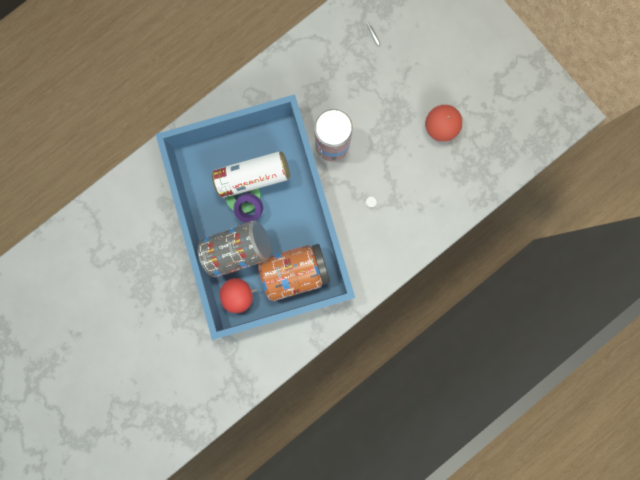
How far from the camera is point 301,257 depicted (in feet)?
3.238

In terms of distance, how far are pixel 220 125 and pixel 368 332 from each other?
102.5 centimetres

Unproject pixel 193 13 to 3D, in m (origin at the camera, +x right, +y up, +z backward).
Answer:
(-0.435, 0.779, -1.940)

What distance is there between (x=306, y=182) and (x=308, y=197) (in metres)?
0.029

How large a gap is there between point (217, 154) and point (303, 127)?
18.4 cm

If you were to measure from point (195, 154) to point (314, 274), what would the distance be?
33.4 centimetres

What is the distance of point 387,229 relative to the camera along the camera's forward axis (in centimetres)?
106.9

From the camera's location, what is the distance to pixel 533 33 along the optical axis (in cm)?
109.8

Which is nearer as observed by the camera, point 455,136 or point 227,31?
point 455,136

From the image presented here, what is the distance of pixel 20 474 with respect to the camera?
1.034 meters

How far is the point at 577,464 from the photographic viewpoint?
181.3 cm

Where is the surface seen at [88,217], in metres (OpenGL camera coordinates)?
(-0.440, 0.043, -1.073)

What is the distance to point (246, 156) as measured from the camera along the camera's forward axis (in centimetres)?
107.9

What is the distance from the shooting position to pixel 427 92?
1091mm

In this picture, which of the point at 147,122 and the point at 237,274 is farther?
the point at 147,122

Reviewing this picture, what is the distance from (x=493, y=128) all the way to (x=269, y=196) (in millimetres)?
450

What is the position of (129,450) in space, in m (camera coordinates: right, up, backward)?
(-0.350, -0.387, -1.037)

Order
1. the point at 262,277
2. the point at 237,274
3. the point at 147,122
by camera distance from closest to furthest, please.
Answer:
the point at 262,277
the point at 237,274
the point at 147,122

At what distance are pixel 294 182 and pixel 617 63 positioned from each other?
0.598m

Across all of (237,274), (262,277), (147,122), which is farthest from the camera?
(147,122)

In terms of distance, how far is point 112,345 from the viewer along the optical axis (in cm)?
105.3

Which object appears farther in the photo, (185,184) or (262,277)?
(185,184)

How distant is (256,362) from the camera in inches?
41.33
